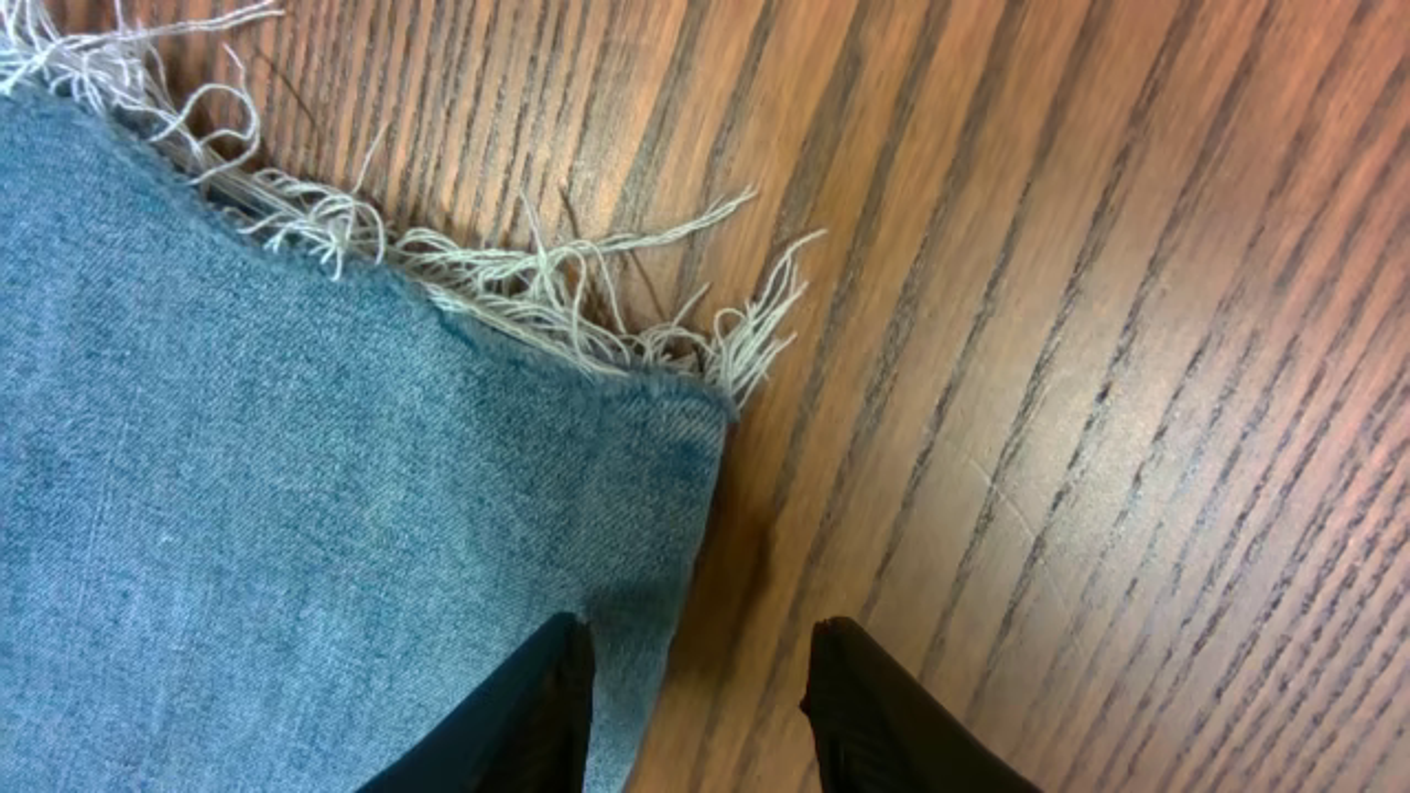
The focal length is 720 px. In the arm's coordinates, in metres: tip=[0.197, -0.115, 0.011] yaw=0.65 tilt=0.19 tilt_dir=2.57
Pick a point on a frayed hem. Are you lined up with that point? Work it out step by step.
Frayed hem: pixel (525, 289)
Where the gripper would land: (706, 578)
Error right in the image ≈ -0.028 m
Error up in the image ≈ 0.045 m
Image right, in the arm's axes = (cos(yaw), sin(yaw)) = (cos(0.65), sin(0.65)) = (0.796, 0.605)
Image up, in the arm's axes = (-sin(yaw), cos(yaw)) = (-0.605, 0.796)
Move = error right × image right + error up × image up = -0.028 × (0.796, 0.605) + 0.045 × (-0.605, 0.796) = (-0.050, 0.019) m
New position = tip + move = (0.197, -0.115) + (-0.050, 0.019) = (0.147, -0.096) m
Length of the move = √((-0.050)² + 0.019²) = 0.053 m
Lined up (within 0.02 m)? 0.053 ≥ 0.02, so no
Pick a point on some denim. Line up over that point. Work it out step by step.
Denim: pixel (324, 485)
Where the gripper would land: (706, 578)
Error right in the image ≈ -0.063 m
Error up in the image ≈ 0.013 m
Image right, in the arm's axes = (cos(yaw), sin(yaw)) = (cos(0.65), sin(0.65)) = (0.796, 0.605)
Image up, in the arm's axes = (-sin(yaw), cos(yaw)) = (-0.605, 0.796)
Move = error right × image right + error up × image up = -0.063 × (0.796, 0.605) + 0.013 × (-0.605, 0.796) = (-0.058, -0.028) m
New position = tip + move = (0.197, -0.115) + (-0.058, -0.028) = (0.139, -0.143) m
Length of the move = √((-0.058)² + (-0.028)²) = 0.064 m
Lined up already (within 0.02 m)? 0.064 ≥ 0.02, so no
